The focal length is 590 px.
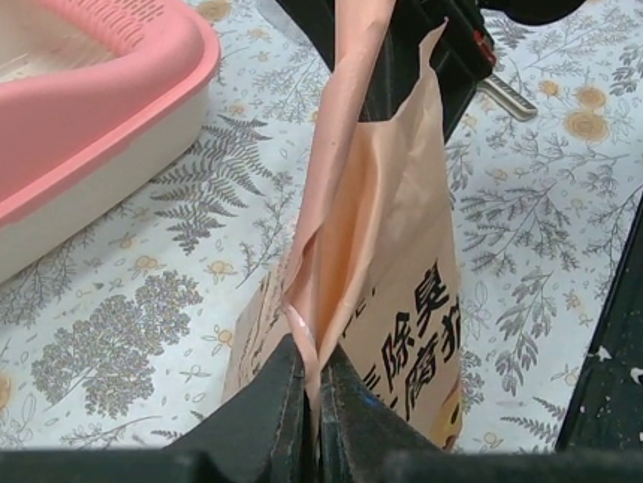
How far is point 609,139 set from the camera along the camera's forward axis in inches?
20.86

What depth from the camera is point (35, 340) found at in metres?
0.419

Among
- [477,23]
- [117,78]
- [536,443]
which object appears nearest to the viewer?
[477,23]

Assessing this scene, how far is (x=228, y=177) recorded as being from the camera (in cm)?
50.9

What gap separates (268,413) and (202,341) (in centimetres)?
33.6

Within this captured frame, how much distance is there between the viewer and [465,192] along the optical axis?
496mm

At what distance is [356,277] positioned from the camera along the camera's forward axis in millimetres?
126

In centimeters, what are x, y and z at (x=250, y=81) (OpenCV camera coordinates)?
(-6.9, -15.5, 58.3)

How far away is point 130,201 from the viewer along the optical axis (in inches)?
19.50

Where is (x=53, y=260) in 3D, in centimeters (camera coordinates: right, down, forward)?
(-21.2, 1.5, 46.0)

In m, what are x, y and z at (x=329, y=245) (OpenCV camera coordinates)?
(0.002, 0.001, 0.126)

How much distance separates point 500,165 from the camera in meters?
0.513

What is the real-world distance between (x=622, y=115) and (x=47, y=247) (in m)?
0.513

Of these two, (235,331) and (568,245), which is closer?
(235,331)

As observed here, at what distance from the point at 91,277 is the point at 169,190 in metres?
0.100

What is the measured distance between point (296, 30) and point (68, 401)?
43.3 centimetres

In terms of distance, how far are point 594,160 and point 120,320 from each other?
416mm

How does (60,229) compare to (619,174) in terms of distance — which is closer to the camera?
(60,229)

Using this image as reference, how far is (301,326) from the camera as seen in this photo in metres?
0.118

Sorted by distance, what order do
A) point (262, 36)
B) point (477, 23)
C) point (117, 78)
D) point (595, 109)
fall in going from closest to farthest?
1. point (477, 23)
2. point (117, 78)
3. point (595, 109)
4. point (262, 36)

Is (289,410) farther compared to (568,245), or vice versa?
(568,245)

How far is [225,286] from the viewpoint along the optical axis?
444 mm

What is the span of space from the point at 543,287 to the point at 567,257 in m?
0.036
